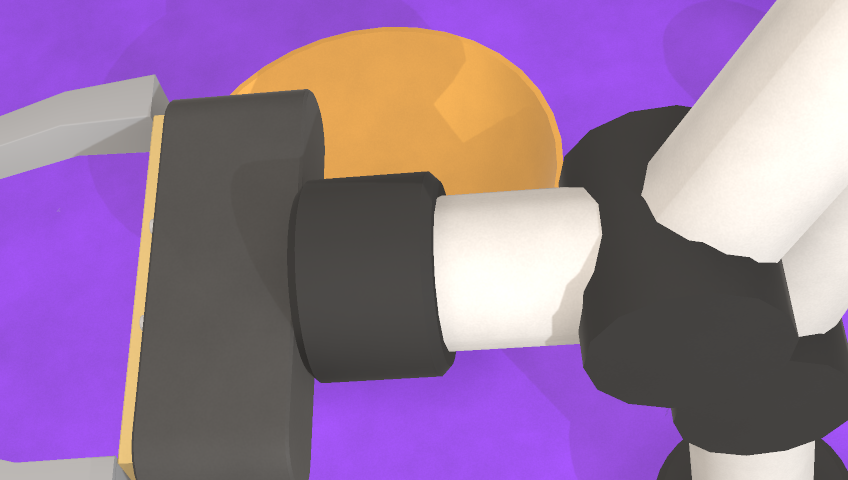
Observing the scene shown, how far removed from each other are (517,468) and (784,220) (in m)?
0.321

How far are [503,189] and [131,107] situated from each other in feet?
1.020

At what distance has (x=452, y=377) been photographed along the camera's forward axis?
2.699ft

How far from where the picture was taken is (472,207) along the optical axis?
0.532 meters

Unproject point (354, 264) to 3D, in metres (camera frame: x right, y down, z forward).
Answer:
(-0.020, 0.007, 0.519)

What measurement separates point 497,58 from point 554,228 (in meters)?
0.352

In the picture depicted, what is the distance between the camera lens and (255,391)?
1.705ft

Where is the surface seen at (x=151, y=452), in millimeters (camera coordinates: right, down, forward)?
(-79, 62, 517)

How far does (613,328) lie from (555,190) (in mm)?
52

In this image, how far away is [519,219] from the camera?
525 millimetres

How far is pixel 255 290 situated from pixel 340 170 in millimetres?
364

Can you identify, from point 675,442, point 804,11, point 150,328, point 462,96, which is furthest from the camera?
point 462,96

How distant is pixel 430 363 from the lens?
530mm

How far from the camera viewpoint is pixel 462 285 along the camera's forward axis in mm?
523

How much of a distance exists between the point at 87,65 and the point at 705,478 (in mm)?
455

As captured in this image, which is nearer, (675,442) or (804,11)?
(804,11)

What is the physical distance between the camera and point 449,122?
0.889 meters

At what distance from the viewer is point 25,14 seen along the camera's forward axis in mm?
1004

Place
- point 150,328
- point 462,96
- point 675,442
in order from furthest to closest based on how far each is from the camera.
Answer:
point 462,96, point 675,442, point 150,328

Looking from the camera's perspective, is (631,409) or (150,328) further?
(631,409)

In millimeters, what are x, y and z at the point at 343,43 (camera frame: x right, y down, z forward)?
(-40, -98, 888)

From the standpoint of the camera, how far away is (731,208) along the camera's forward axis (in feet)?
1.617
